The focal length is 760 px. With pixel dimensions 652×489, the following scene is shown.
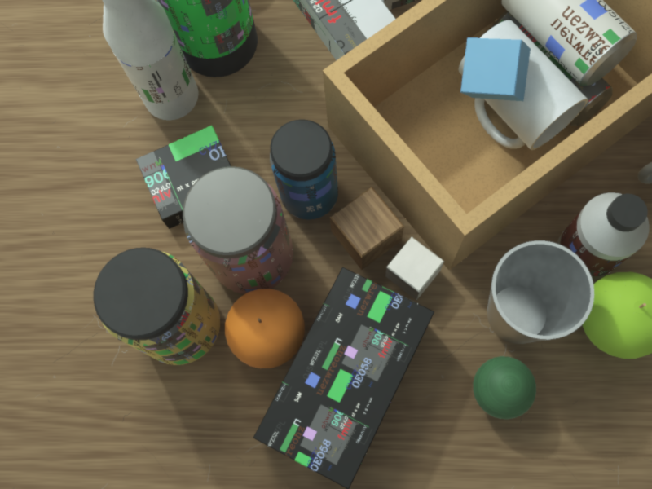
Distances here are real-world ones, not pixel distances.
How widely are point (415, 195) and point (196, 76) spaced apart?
298 millimetres

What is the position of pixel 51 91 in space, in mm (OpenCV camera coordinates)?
(-301, -168, 836)

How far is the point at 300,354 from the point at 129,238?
0.235 meters

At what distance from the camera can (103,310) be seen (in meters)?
0.611

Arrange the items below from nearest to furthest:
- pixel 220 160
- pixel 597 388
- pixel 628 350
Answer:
pixel 628 350 < pixel 597 388 < pixel 220 160

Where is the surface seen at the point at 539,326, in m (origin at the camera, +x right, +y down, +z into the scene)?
(0.206, 0.079, 0.737)

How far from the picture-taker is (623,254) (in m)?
0.667

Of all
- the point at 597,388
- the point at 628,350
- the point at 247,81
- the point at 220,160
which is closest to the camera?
the point at 628,350

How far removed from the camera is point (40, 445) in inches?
28.72

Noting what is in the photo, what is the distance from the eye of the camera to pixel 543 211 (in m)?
0.773

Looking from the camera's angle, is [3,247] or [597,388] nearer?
[597,388]

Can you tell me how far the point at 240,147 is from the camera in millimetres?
808

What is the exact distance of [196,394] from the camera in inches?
29.01

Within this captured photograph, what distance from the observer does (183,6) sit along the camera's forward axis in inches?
27.74

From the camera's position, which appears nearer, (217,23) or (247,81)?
(217,23)

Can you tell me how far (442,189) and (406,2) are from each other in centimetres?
28.9

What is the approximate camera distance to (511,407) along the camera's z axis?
67.3 cm

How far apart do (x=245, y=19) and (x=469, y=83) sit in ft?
0.807

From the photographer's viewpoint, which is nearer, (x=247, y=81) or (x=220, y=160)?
(x=220, y=160)

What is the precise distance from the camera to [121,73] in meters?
0.839

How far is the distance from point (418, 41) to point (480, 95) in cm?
9.6

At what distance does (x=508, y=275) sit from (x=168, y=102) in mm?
382

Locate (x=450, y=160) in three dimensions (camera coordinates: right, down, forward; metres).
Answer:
(0.129, -0.087, 0.790)
